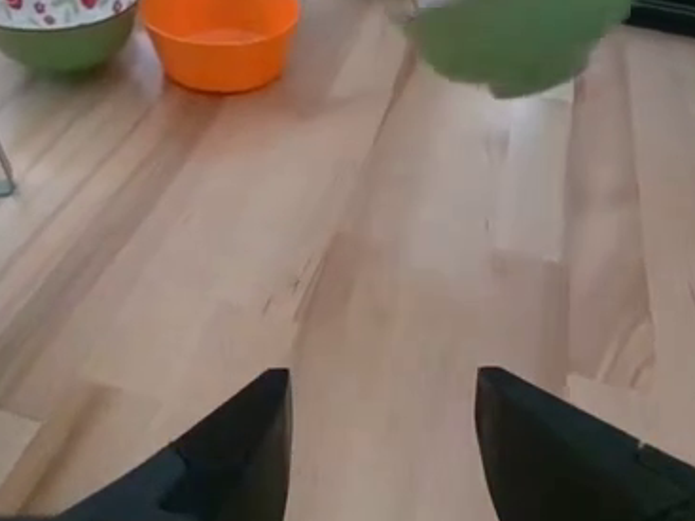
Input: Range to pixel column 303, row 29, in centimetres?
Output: 56
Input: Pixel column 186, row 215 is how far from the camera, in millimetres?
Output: 377
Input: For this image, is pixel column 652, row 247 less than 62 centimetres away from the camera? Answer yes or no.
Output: Yes.
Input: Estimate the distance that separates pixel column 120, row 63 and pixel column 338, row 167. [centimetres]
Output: 21
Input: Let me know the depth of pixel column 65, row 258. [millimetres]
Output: 342
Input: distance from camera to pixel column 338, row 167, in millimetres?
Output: 422
